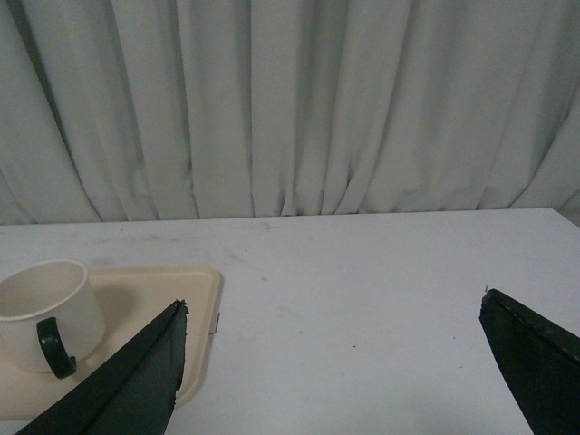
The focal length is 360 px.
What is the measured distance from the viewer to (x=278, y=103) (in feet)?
1.691

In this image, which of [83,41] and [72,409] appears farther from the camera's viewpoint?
[83,41]

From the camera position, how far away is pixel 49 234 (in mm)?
635

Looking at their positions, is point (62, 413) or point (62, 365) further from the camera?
point (62, 365)

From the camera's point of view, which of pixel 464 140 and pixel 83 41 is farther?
pixel 464 140

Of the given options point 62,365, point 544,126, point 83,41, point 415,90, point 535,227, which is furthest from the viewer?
point 535,227

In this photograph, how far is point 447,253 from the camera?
564mm

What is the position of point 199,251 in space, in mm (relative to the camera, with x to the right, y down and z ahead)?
(-145, 48, 579)

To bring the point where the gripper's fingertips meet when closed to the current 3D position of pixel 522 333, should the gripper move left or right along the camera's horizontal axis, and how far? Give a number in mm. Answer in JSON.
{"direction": "right", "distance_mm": 44}

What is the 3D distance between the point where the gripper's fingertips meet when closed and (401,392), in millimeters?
320

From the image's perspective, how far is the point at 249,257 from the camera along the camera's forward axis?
56.2cm

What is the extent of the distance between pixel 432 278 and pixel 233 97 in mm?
388

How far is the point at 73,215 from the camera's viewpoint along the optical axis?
0.652 m

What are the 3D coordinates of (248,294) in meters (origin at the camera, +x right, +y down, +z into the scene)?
(-0.057, 0.098, 0.491)

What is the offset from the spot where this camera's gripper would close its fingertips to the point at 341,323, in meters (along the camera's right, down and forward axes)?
(0.055, 0.102, 0.344)

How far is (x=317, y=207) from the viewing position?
0.656 metres

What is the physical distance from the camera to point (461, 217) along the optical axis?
0.654 metres

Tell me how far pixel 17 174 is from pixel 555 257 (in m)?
0.871

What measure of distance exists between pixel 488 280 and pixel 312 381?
0.302 metres

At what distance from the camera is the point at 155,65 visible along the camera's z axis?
1.587 feet

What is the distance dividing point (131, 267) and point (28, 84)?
298mm

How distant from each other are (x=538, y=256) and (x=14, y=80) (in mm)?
811

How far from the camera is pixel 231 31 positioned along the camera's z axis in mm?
477

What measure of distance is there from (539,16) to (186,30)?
463 mm

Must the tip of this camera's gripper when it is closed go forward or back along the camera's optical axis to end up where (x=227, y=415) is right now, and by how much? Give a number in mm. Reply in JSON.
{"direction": "forward", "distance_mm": 244}

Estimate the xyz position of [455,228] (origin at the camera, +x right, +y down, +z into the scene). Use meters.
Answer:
(0.287, 0.012, 0.625)

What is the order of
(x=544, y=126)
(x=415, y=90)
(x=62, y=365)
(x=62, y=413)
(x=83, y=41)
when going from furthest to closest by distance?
(x=544, y=126) > (x=415, y=90) > (x=83, y=41) > (x=62, y=365) > (x=62, y=413)
